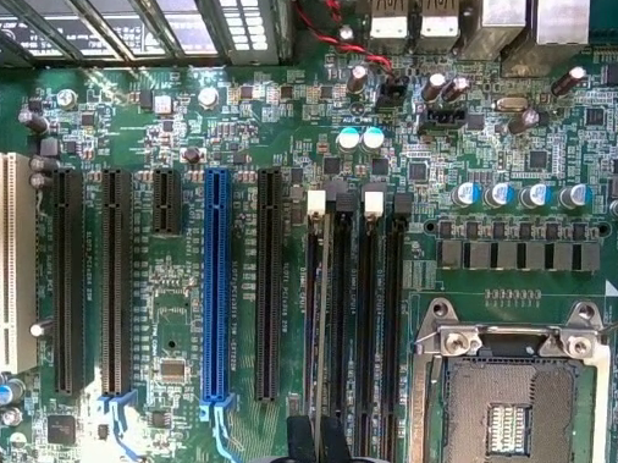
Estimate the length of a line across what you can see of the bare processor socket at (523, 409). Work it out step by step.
Physical size ≈ 7.9 cm
Opposite edges: (410, 407), (611, 412)
Size in pixels = √((611 - 410)² + (412 - 407)²) = 201 px
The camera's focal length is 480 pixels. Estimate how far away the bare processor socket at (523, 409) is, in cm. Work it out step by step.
Depth = focal length · physical size / size in pixels = 480 · 7.9 / 201 = 18.9 cm
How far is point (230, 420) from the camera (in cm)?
19.7
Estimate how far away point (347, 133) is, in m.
0.181
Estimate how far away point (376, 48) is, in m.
0.179
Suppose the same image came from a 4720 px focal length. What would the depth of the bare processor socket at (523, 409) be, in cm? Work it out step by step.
Depth = focal length · physical size / size in pixels = 4720 · 7.9 / 201 = 185.5 cm
